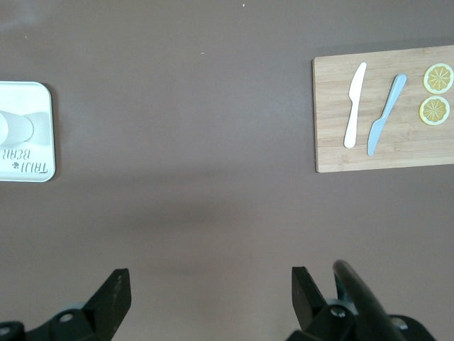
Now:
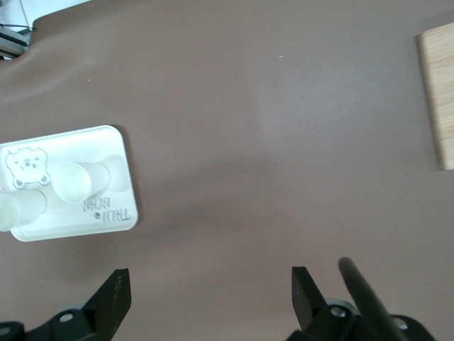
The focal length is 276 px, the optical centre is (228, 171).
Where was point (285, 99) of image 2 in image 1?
[200, 90]
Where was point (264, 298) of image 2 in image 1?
[158, 260]
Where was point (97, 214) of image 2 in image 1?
[16, 163]
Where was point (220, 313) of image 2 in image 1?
hidden
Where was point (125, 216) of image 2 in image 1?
[43, 169]
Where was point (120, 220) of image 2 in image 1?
[38, 173]
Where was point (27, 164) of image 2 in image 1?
out of view
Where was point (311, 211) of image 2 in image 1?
[208, 190]
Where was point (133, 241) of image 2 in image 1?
[46, 194]
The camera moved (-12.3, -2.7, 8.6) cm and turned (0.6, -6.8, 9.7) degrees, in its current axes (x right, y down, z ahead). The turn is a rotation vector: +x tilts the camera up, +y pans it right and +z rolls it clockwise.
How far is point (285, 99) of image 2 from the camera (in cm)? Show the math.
In image 1: (200, 90)
Lens distortion: small
Corrected for the turn = (200, 90) rotated by (-0.6, 6.8, -9.7) degrees = (220, 97)
Parallax in x = 220 - 285 = -65 px
Pixels from centre = 220 - 228 = -8 px
Depth = (focal length * move right - pixels from centre * move ahead) / parallax = (276 * (-12.3) - (-8) * 8.6) / (-65) = (-3394.8 - (-68.8)) / (-65) = -3326 / (-65) = 51.2 cm
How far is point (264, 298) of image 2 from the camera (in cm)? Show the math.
In image 1: (158, 260)
Lens distortion: small
Corrected for the turn = (158, 260) rotated by (-0.6, 6.8, -9.7) degrees = (207, 269)
Parallax in x = 207 - 264 = -57 px
Pixels from centre = 207 - 228 = -21 px
Depth = (focal length * move right - pixels from centre * move ahead) / parallax = (276 * (-12.3) - (-21) * 8.6) / (-57) = (-3394.8 - (-180.6)) / (-57) = -3214.2 / (-57) = 56.4 cm
